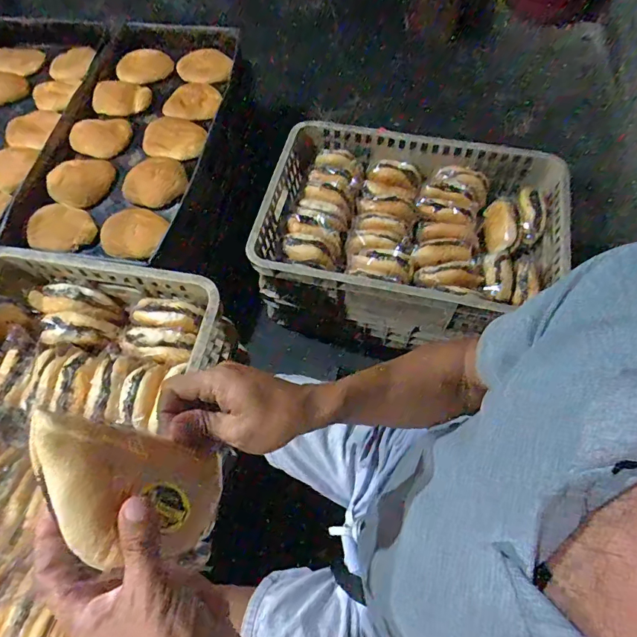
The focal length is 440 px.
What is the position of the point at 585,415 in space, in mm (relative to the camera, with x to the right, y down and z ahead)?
(149, 54, 244)

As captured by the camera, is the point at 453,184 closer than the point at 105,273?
No

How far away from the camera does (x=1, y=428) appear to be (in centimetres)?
69.4

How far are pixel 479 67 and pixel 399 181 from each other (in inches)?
12.60

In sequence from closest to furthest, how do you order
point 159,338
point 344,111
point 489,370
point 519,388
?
point 519,388, point 489,370, point 159,338, point 344,111

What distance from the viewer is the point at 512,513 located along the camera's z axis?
0.847ft

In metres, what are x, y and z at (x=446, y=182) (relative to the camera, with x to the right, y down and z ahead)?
(0.301, -0.318, 1.027)

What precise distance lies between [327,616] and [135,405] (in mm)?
387

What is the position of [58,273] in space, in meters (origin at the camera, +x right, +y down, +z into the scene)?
(-0.444, -0.077, 0.747)

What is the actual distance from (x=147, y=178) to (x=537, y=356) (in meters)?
0.95

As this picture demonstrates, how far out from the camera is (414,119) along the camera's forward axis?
956 mm

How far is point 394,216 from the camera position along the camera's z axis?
99.7cm

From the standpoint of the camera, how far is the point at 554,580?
21.5 centimetres

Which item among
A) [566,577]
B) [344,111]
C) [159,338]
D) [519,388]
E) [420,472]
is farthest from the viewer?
[344,111]

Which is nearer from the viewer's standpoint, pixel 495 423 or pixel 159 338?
pixel 495 423

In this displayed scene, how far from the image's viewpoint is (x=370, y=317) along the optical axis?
925 millimetres

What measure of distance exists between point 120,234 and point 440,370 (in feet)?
2.60

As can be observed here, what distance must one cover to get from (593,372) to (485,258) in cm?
70.2

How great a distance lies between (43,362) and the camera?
706mm

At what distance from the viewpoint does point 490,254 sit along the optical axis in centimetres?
91.9

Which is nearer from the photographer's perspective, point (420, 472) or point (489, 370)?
point (489, 370)

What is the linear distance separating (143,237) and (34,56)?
860mm

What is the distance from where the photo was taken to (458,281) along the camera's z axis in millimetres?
891
